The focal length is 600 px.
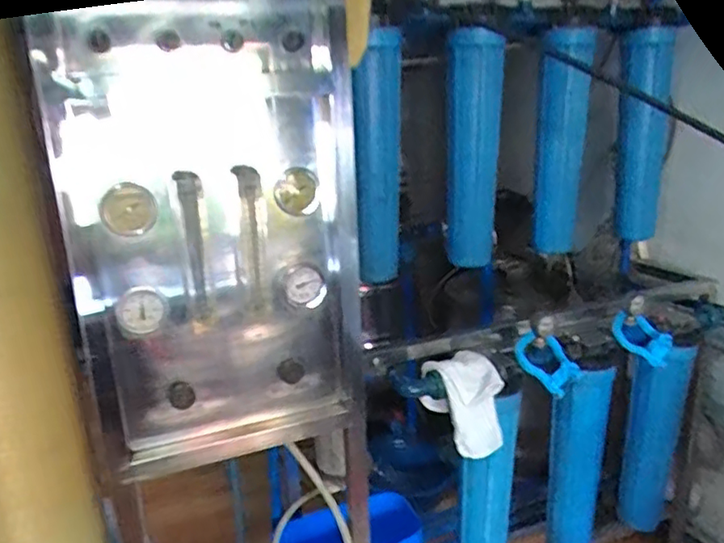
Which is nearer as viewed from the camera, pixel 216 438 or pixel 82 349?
pixel 216 438

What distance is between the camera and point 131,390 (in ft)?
2.809

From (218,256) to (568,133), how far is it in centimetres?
101.7

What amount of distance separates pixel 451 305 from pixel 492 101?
0.947 m

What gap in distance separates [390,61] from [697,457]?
1485mm

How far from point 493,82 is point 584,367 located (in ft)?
2.190

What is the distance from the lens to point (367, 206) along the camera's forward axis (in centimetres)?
133.5

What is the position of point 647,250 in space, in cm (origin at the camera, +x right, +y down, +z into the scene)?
(90.7, -6.8, 190.4)

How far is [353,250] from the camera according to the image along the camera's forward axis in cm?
100.5

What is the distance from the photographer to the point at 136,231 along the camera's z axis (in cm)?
78.4

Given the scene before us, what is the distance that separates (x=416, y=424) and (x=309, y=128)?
60.19 inches

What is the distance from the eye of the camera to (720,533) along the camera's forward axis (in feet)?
5.947

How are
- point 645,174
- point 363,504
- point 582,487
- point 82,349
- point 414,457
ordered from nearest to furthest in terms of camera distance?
1. point 363,504
2. point 82,349
3. point 582,487
4. point 645,174
5. point 414,457

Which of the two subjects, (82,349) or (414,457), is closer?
(82,349)

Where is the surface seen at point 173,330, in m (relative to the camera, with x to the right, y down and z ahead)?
(-0.265, 0.084, 0.844)

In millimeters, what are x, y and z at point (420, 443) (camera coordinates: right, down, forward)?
(214, 626, 2186)

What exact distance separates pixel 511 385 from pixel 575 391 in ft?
0.738

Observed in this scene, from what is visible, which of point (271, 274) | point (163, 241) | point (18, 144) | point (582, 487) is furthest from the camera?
point (582, 487)

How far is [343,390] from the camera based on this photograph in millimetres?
972

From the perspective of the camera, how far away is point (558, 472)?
4.821 ft

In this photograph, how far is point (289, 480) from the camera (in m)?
1.491

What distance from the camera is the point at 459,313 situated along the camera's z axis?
2145mm

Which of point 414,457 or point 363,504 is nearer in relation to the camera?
point 363,504
